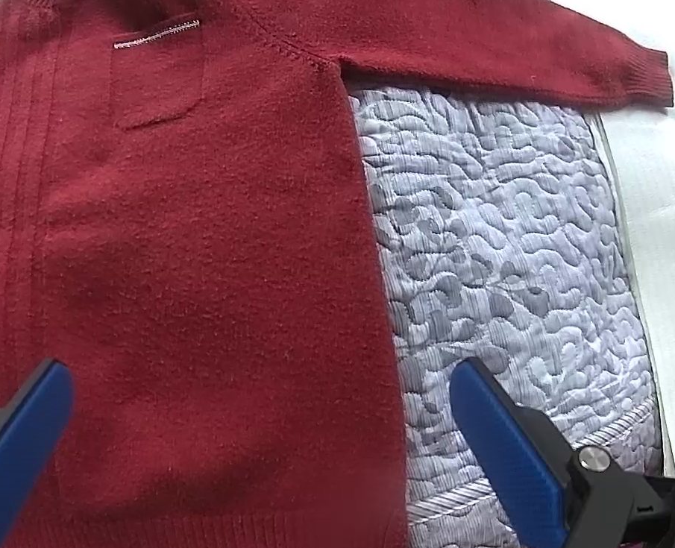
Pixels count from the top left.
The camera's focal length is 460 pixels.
Input: How far is the spot at pixel (42, 86) from me, looking through this camera? I need it in centimeters. Tell me briefly.
Output: Approximately 31.8 cm.
Input: Compute the depth of the spot at pixel (405, 353) in camera coordinates. I need it in centimeters. Tell me briefly.
Output: Maybe 30.0 cm.
Input: How far is the spot at pixel (227, 376) from me, looking through this camera? I need it in centimeters. Tell me briefly.
Output: Around 28.0 cm.
Input: For this image, determine the depth of the spot at pixel (387, 431). I need it in centimeters. Tell me briefly.
Output: Estimated at 27.4 cm.
